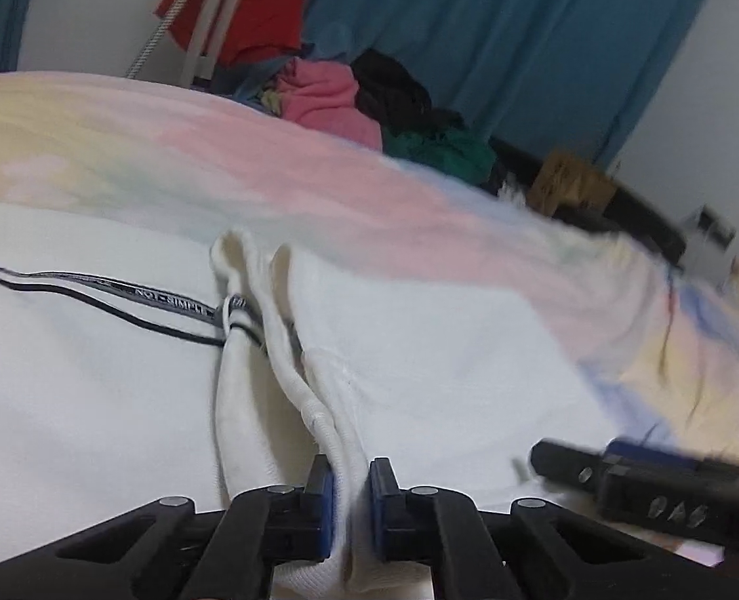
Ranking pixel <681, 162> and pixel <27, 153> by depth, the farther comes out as pixel <681, 162>.
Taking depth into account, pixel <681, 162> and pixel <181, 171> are one hundred eighty-seven centimetres apart.
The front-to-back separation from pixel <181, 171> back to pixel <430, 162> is eighty-five centimetres.
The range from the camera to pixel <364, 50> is one hundred fifty-four centimetres.
